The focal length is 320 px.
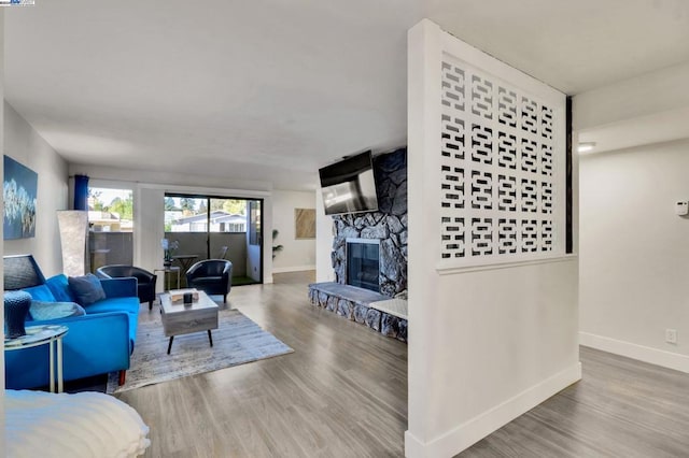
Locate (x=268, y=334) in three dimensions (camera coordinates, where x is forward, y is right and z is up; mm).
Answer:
(3836, -898, -1255)

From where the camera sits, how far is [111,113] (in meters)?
3.16

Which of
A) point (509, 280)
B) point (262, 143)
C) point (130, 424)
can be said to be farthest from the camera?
point (262, 143)

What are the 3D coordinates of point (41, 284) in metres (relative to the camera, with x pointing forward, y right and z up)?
(2.90, -2.71, -0.50)

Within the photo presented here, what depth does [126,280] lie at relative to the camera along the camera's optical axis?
403 centimetres

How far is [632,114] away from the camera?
242cm

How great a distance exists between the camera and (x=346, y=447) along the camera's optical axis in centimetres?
189

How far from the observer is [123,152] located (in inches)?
187

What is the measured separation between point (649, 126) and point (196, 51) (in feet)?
11.3

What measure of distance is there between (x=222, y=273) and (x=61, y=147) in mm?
2866

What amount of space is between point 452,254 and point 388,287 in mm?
2839

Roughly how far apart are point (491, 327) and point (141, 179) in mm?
6535

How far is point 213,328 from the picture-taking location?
133 inches

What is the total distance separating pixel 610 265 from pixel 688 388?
1.24 metres

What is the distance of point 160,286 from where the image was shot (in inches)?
250

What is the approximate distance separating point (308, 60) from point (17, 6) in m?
1.52

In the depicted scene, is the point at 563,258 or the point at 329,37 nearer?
the point at 329,37

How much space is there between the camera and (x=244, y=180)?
7.29 meters

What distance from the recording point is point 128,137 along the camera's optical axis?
3.99 metres

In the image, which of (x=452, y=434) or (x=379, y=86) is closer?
(x=452, y=434)

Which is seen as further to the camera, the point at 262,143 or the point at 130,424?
the point at 262,143

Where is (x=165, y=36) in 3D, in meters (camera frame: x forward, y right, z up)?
(1.91, -1.05, 1.14)

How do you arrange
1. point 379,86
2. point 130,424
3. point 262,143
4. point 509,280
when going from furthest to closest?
point 262,143
point 379,86
point 509,280
point 130,424
